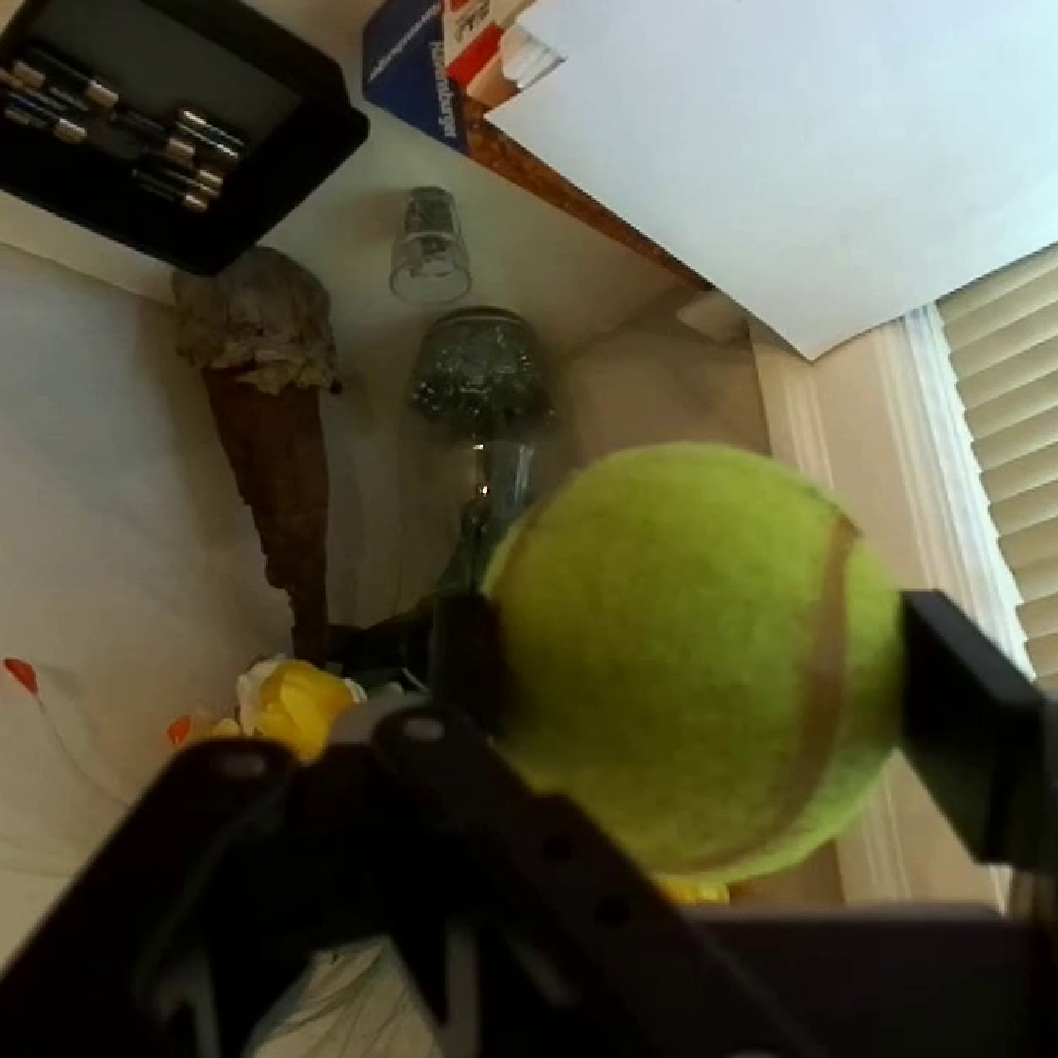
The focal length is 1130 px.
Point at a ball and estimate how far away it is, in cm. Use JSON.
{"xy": [690, 639], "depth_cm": 14.1}
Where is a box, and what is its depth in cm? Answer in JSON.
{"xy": [303, 160], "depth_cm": 65.3}
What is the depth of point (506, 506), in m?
0.817
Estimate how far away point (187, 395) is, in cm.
79.9
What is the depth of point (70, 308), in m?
0.760
